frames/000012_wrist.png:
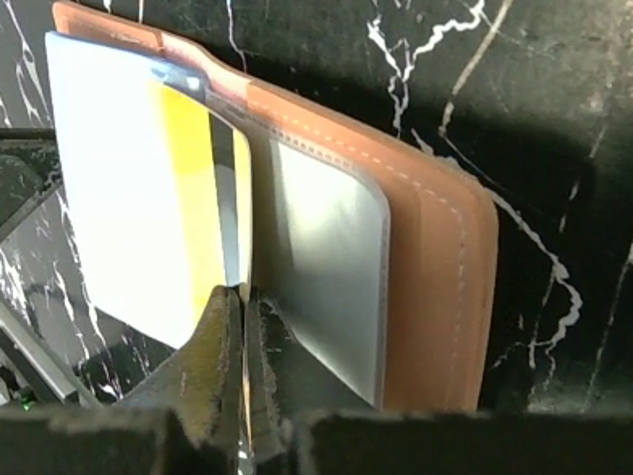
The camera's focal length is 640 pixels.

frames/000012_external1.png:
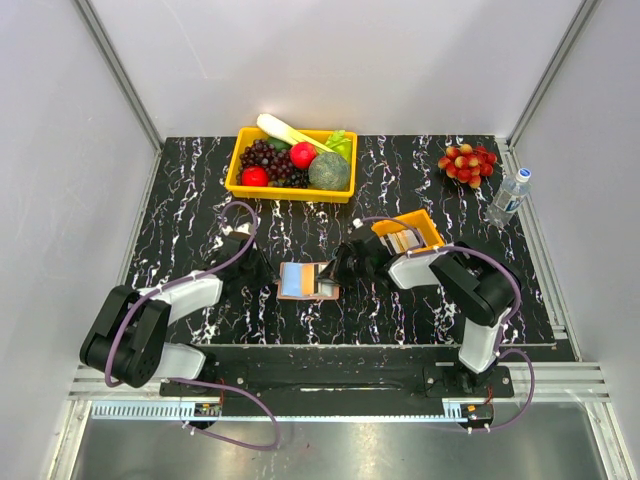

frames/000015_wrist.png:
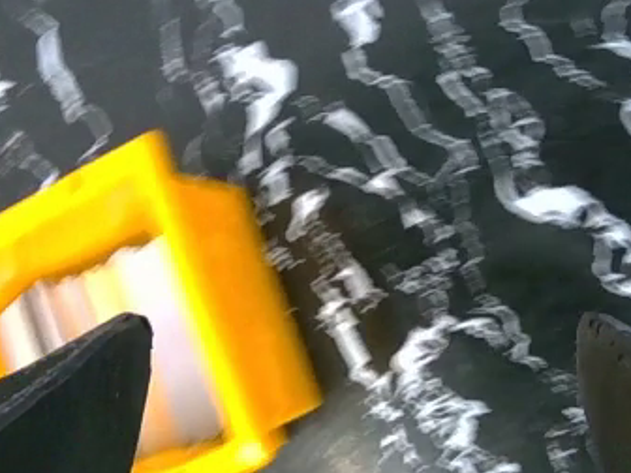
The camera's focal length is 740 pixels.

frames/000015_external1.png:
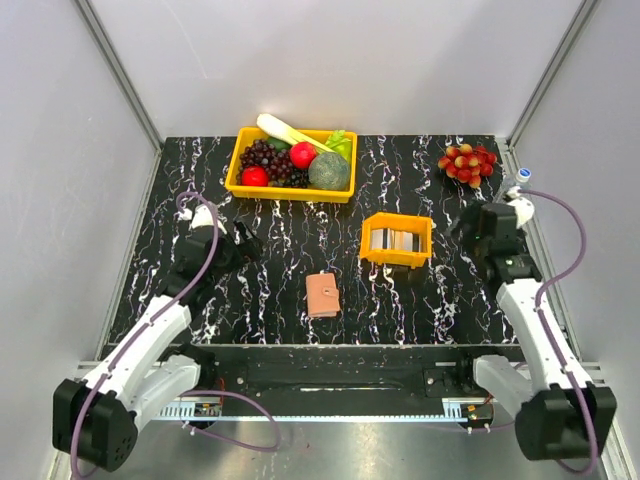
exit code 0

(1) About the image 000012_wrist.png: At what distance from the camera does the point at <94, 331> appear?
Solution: From the lens, the point at <94, 331> is about 29.7 centimeters away.
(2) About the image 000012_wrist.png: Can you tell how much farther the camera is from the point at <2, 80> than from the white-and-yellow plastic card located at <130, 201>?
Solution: From the camera, the point at <2, 80> is more distant than the white-and-yellow plastic card located at <130, 201> by 7.6 centimeters.
